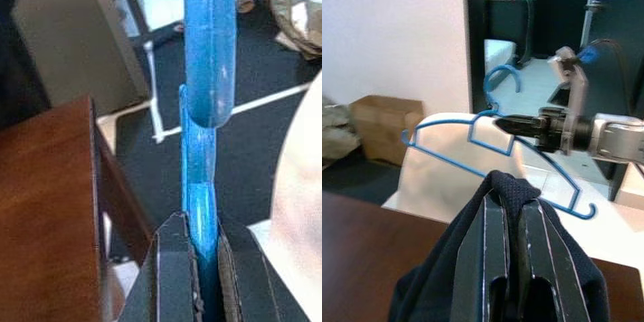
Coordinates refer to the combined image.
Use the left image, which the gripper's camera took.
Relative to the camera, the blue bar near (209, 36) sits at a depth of 7.7 cm.
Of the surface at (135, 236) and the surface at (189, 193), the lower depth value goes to the surface at (189, 193).
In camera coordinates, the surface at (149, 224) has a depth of 68.3 cm.
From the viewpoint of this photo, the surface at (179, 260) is 8.3 cm away.
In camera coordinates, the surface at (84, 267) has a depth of 33.8 cm.
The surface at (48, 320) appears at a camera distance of 31.1 cm.
